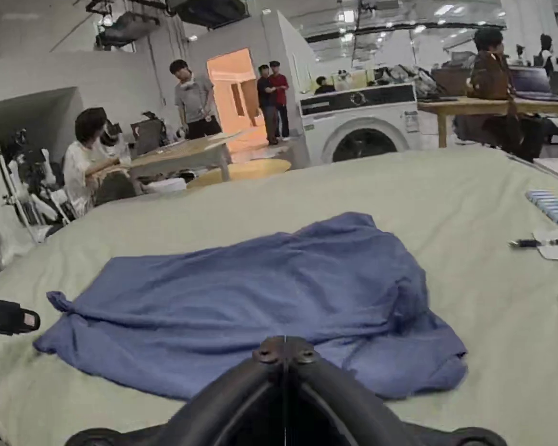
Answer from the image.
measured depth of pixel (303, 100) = 1.28 meters
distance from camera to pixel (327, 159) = 1.38 meters
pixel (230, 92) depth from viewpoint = 6.06 meters
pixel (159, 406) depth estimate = 0.24 meters
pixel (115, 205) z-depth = 1.27 meters
